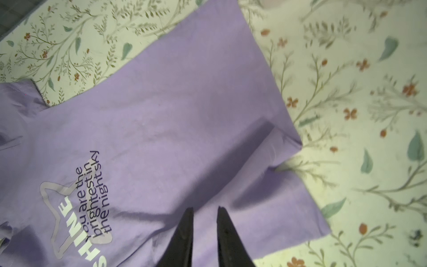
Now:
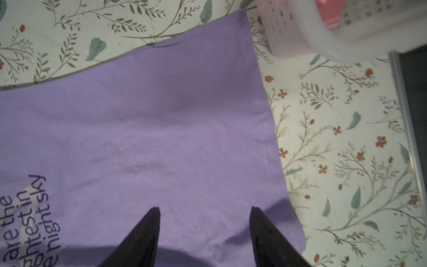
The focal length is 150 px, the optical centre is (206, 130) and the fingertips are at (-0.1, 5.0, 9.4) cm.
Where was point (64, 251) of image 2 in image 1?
[111, 208]
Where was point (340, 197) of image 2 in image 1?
[386, 147]
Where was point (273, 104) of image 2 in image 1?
[273, 55]
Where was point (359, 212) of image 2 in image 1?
[424, 165]
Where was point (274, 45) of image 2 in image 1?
out of view
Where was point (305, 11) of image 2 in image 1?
out of view
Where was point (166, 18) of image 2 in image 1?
[170, 13]
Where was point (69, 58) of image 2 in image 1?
[112, 62]
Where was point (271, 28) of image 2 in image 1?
out of view
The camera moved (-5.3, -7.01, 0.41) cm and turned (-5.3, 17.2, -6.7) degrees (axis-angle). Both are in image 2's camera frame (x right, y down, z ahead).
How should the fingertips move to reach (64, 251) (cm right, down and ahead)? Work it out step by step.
Match in image 1: (111, 208)
Lens distortion: small
With the camera's turn undone = (111, 208) rotated by (5.3, -17.2, 6.7) degrees = (26, 194)
Shift in y = 194 - 251 = -57 px
Pixels from centre = 194 - 130 = 64 px
Depth = (focal length * move down - pixels from centre * move ahead) / shift = (150 * (-7.01) - 64 * 0.41) / (-57) = (-1051.5 - 26.24) / (-57) = -1077.74 / (-57) = 18.9 cm
Right of the camera: about -18.0 cm
Down from the camera: about 14.4 cm
From the fingertips = (right, down, depth) - fingertips = (-18.0, 14.4, 18.9) - (-0.1, 5.0, 9.4) = (-17.9, 9.4, 9.5) cm
Is that point where the fingertips would close? no
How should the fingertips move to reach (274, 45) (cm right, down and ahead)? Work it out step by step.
Match in image 1: out of view, so can't triangulate
Depth: about 18.9 cm
Right of the camera: about 8.5 cm
Down from the camera: about -10.0 cm
From the fingertips = (right, down, depth) - fingertips = (8.5, -10.0, 18.9) - (-0.1, 5.0, 9.4) = (8.6, -15.0, 9.5) cm
Is that point where the fingertips would close? no
